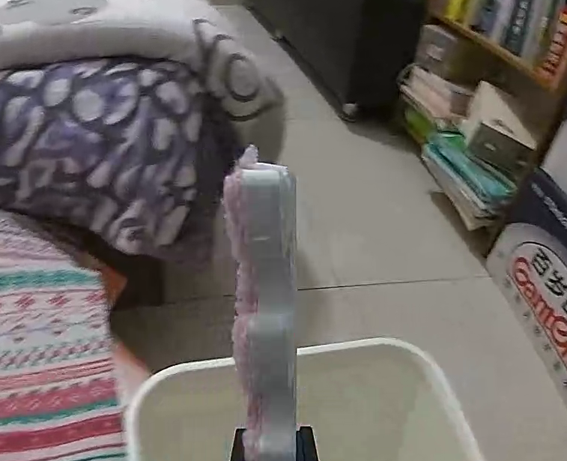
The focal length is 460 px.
- Figure out whether the surface at [164, 157] or the surface at [118, 353] is nearer the camera.
(1) the surface at [118, 353] (2) the surface at [164, 157]
- (1) the surface at [118, 353]
- Figure out whether the surface at [109, 336] or the surface at [440, 357] is nearer the camera.
(1) the surface at [109, 336] (2) the surface at [440, 357]
- (1) the surface at [109, 336]
- Figure out whether the surface at [459, 179] or the surface at [380, 115] is nearer the camera.
(1) the surface at [459, 179] (2) the surface at [380, 115]
- (1) the surface at [459, 179]
- What depth would a depth sensor at the camera report for the surface at [555, 297]?
(1) 305 millimetres (2) 141 millimetres (3) 65 millimetres (4) 658 millimetres
- (4) 658 millimetres
- In three-dimensional space, how far apart are the surface at [109, 336] and the surface at [118, 353]?
- 14 millimetres
- How far is the surface at [164, 157] away from the surface at [555, 297]?
(1) 1147 millimetres (2) 622 millimetres (3) 183 millimetres (4) 337 millimetres
- (2) 622 millimetres
